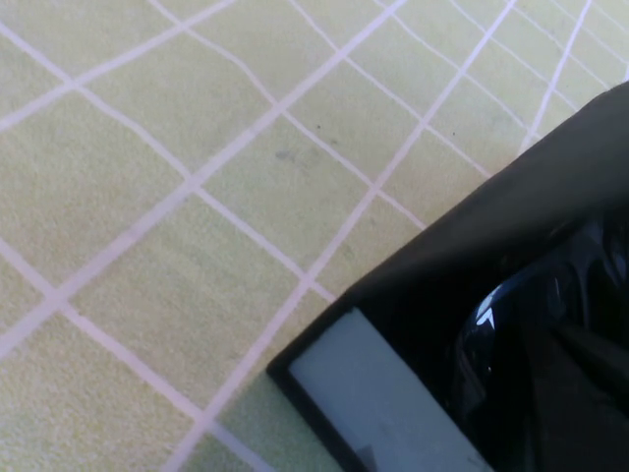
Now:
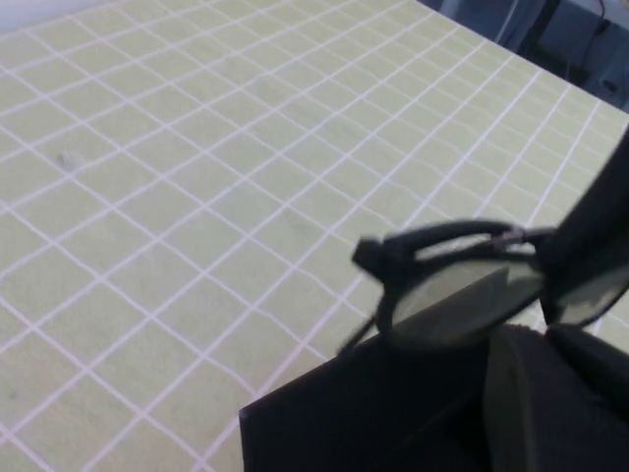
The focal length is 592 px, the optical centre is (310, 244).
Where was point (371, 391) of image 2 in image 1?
moved
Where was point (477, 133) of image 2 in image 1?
out of view
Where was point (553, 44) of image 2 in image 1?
out of view
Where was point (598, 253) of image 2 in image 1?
moved
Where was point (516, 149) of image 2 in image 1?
out of view
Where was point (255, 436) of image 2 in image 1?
moved
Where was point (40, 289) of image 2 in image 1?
out of view
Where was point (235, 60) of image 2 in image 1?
out of view
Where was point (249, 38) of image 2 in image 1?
out of view
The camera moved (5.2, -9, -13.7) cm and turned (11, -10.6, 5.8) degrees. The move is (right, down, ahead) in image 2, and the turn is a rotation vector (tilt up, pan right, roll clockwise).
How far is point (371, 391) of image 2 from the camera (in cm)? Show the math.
In image 1: it moved, so can't triangulate
Estimated depth ≈ 26.9 cm
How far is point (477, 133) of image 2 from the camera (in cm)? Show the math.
In image 1: out of view, so can't triangulate
Estimated depth ≈ 58.5 cm
